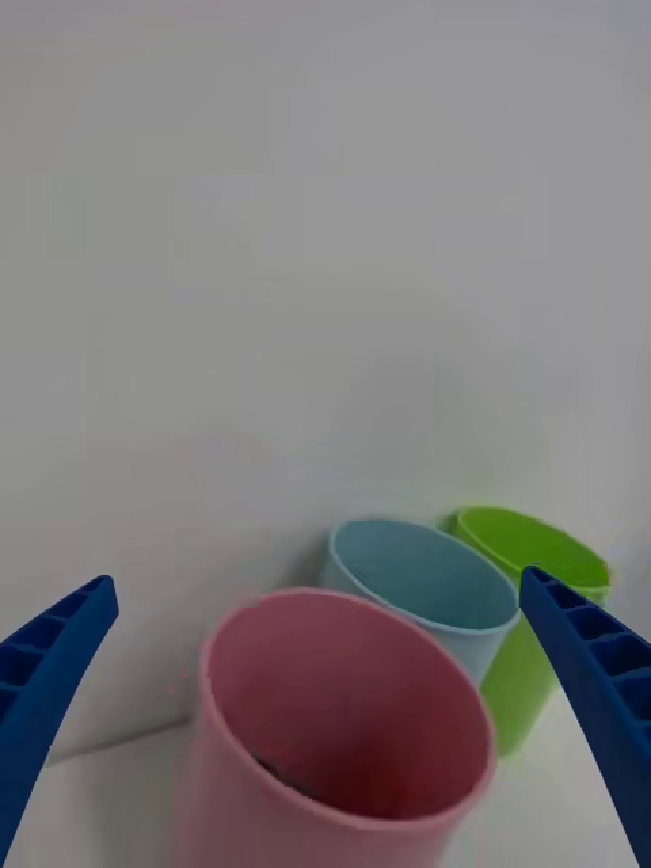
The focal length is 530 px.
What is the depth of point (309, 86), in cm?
34.6
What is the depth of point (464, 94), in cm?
41.4
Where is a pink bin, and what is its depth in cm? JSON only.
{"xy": [341, 739], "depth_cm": 39.8}
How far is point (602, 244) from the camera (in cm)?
56.7
